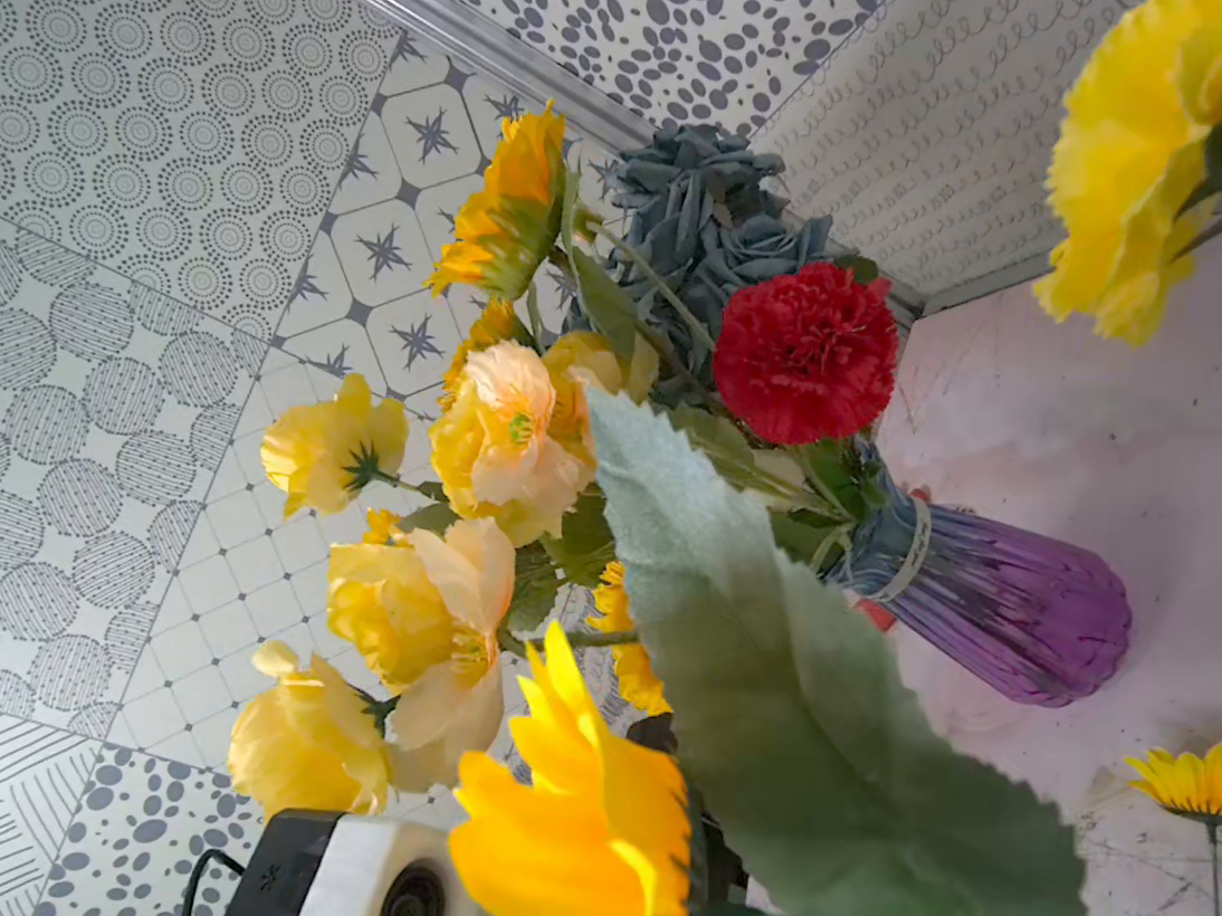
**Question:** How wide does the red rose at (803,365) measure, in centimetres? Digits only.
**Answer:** 7.1

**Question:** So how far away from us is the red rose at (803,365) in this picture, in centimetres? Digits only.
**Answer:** 28.4

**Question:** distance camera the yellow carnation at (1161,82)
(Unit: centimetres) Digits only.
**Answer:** 13.5

